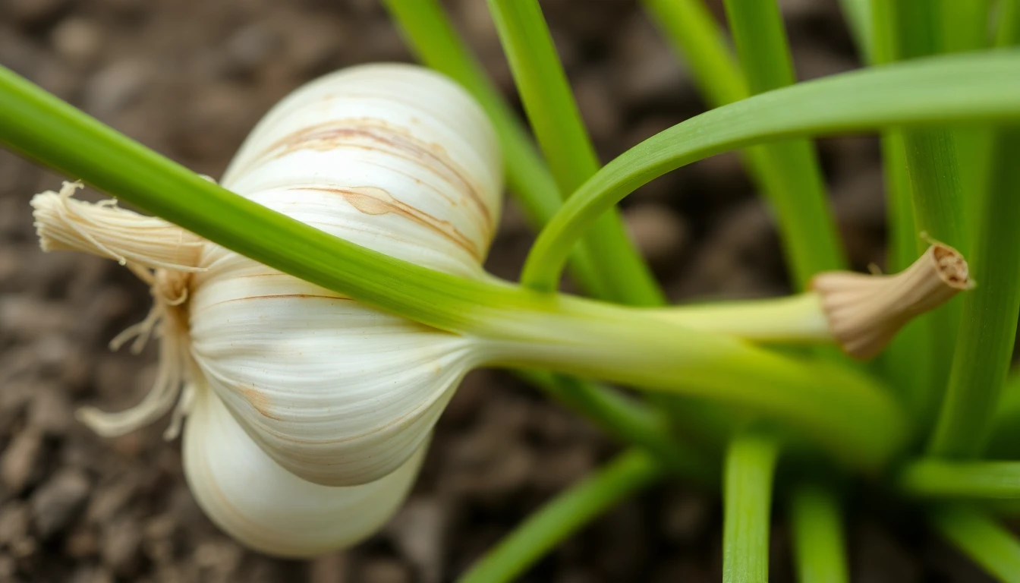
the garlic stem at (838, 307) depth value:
6.4 inches
